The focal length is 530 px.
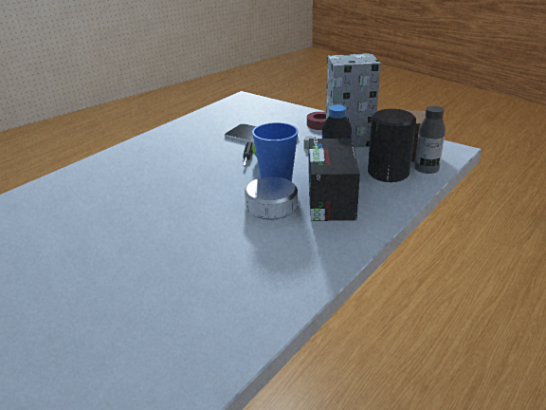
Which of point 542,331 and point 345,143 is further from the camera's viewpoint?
point 542,331

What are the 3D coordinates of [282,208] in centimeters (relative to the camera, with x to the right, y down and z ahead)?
(1.4, 0.5, 82.1)

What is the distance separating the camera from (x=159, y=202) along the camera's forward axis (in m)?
0.887

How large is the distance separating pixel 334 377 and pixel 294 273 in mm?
1007

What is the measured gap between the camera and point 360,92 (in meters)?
0.994

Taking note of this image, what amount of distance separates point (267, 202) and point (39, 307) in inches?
13.68

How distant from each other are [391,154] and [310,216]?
18.7cm

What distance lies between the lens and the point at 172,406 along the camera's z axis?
0.536 m

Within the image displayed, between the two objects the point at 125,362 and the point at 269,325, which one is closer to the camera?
the point at 125,362

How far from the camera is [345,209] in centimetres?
81.2

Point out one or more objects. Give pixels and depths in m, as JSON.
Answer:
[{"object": "bottle", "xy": [430, 140], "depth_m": 0.918}, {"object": "can", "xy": [391, 144], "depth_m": 0.885}, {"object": "box", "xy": [333, 179], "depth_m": 0.787}]

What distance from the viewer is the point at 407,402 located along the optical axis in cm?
152.5

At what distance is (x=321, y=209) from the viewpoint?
814mm

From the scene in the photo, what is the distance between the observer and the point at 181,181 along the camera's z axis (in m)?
0.948

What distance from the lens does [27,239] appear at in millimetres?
803

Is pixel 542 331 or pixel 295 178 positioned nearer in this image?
pixel 295 178

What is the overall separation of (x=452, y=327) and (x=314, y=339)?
469 mm

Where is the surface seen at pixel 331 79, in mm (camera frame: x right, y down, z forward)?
(109, -235, 997)
